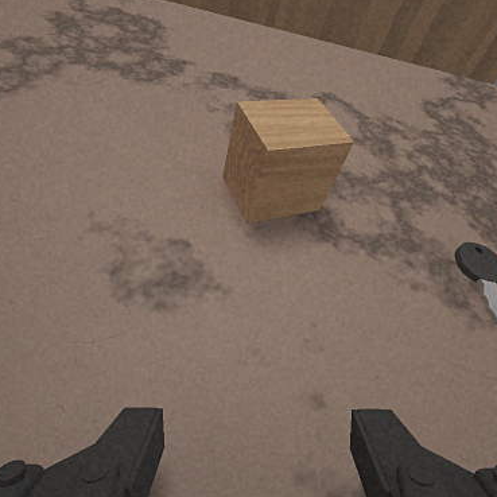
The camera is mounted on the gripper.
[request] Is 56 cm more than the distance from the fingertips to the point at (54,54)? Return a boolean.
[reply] true
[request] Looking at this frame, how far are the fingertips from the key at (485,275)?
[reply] 13 cm
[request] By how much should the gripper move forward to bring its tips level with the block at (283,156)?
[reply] 6 cm
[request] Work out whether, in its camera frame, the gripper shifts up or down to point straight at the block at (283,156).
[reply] up
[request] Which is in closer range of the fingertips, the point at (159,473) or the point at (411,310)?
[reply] the point at (159,473)
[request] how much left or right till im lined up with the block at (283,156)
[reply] right by 1 cm
